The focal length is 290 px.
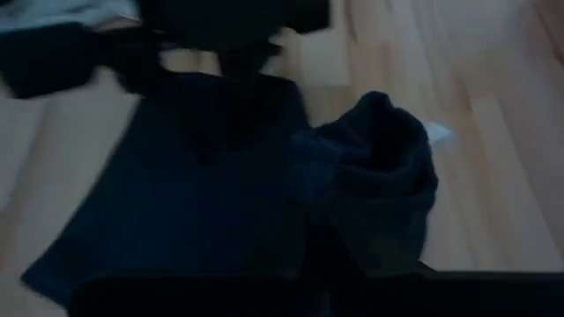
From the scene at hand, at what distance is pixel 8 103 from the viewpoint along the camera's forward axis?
10.15 inches

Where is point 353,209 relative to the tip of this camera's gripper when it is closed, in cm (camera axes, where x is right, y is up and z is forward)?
(2.2, -0.4, 2.0)

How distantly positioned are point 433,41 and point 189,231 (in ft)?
0.885

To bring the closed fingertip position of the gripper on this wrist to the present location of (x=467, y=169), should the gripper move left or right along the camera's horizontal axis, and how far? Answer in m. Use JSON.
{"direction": "right", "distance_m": 0.129}

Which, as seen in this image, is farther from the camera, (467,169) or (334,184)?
(467,169)

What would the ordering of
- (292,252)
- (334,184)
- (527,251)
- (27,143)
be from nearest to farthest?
(292,252) → (334,184) → (527,251) → (27,143)

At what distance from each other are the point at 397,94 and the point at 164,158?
0.661ft

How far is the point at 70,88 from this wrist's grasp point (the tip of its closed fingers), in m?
0.127

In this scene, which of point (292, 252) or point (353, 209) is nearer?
point (292, 252)

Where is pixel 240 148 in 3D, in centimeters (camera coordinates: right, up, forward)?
(-3.4, 0.9, 23.2)

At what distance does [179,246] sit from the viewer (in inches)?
8.00

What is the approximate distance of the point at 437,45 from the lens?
0.261 meters

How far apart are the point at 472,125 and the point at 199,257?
233 millimetres

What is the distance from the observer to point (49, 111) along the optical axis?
0.827 feet

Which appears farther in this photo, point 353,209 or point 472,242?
point 472,242

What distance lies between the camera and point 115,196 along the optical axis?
21.9 centimetres

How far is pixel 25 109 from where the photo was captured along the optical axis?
25.4 centimetres

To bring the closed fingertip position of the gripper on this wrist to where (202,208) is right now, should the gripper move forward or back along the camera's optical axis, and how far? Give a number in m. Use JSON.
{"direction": "forward", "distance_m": 0.105}

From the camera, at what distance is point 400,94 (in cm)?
24.0

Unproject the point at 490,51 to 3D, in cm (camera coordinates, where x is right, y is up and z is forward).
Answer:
(19.0, 9.8, 25.5)

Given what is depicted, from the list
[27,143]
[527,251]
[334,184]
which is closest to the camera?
[334,184]

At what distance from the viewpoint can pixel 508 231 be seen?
7.54 inches

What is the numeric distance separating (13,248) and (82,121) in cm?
10.9

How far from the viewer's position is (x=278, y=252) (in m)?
0.064

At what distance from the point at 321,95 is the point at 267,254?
0.200 meters

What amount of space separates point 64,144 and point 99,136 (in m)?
0.029

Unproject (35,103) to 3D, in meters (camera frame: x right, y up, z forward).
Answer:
(-0.224, 0.051, 0.257)
